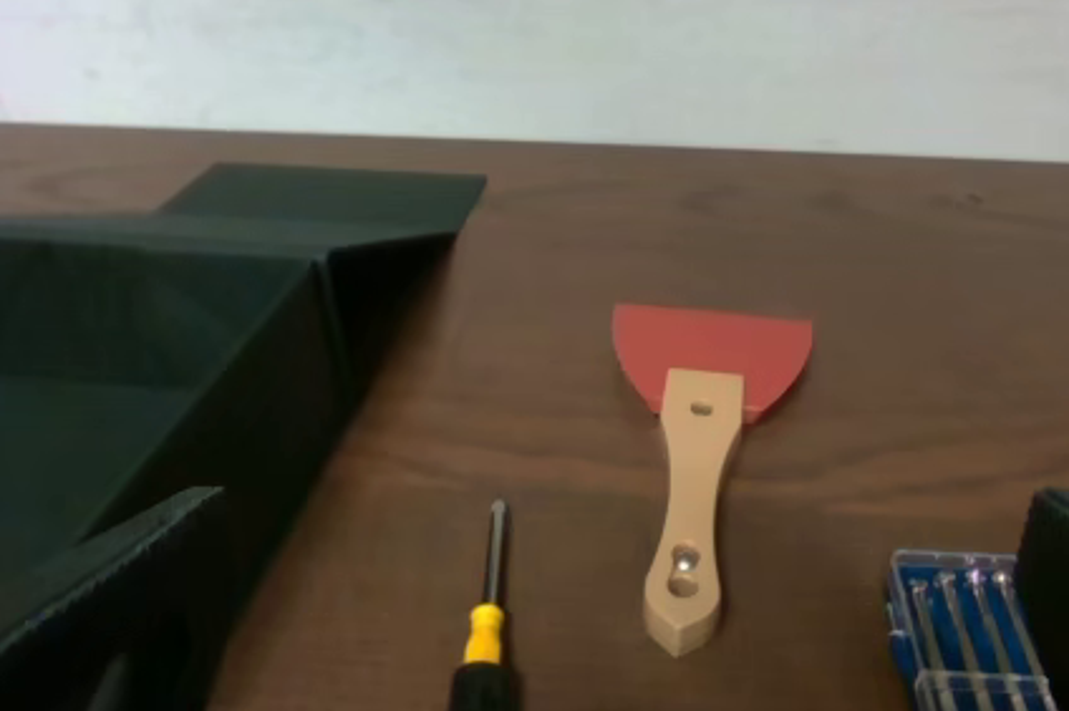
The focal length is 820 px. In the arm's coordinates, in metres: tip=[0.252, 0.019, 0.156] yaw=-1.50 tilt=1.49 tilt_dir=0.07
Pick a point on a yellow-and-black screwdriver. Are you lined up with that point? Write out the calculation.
Yellow-and-black screwdriver: pixel (485, 626)
Going straight down, the gripper lands: below the picture
Gap right in the picture: about -0.045 m
Gap up in the picture: about 0.099 m
Picture right, in the arm's axes = (cos(yaw), sin(yaw)) = (cos(-1.50), sin(-1.50)) = (0.071, -0.997)
Picture up, in the arm's axes = (-sin(yaw), cos(yaw)) = (0.997, 0.071)
Move = gap right * picture right + gap up * picture up = -0.045 * (0.071, -0.997) + 0.099 * (0.997, 0.071) = (0.096, 0.052) m
Goal = tip + move = (0.252, 0.019) + (0.096, 0.052) = (0.348, 0.071) m
Length of the move = sqrt(0.096^2 + 0.052^2) = 0.109 m
Lined up (within 0.02 m)? 0.109 >= 0.02, so no
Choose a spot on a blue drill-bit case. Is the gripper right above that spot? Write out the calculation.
Blue drill-bit case: pixel (964, 626)
Going straight down, the gripper lands: below the picture
Gap right in the picture: about 0.103 m
Gap up in the picture: about 0.099 m
Picture right, in the arm's axes = (cos(yaw), sin(yaw)) = (cos(-1.50), sin(-1.50)) = (0.071, -0.997)
Picture up, in the arm's axes = (-sin(yaw), cos(yaw)) = (0.997, 0.071)
Move = gap right * picture right + gap up * picture up = 0.103 * (0.071, -0.997) + 0.099 * (0.997, 0.071) = (0.106, -0.096) m
Goal = tip + move = (0.252, 0.019) + (0.106, -0.096) = (0.358, -0.077) m
Length of the move = sqrt(0.106^2 + (-0.096)^2) = 0.143 m
Lined up (within 0.02 m)? 0.143 >= 0.02, so no
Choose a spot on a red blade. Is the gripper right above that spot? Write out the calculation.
Red blade: pixel (712, 344)
Going straight down, the gripper lands: below the picture
Gap right in the picture: about 0.039 m
Gap up in the picture: about 0.248 m
Picture right, in the arm's axes = (cos(yaw), sin(yaw)) = (cos(-1.50), sin(-1.50)) = (0.071, -0.997)
Picture up, in the arm's axes = (-sin(yaw), cos(yaw)) = (0.997, 0.071)
Move = gap right * picture right + gap up * picture up = 0.039 * (0.071, -0.997) + 0.248 * (0.997, 0.071) = (0.250, -0.021) m
Goal = tip + move = (0.252, 0.019) + (0.250, -0.021) = (0.502, -0.002) m
Length of the move = sqrt(0.250^2 + (-0.021)^2) = 0.251 m
Lined up (within 0.02 m)? 0.251 >= 0.02, so no
